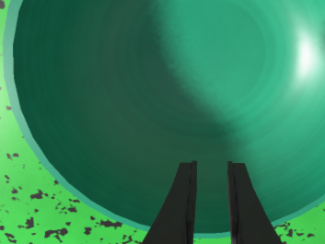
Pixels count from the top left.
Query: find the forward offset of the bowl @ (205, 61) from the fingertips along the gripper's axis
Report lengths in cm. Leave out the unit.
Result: 5.8
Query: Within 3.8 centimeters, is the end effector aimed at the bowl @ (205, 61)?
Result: Yes.
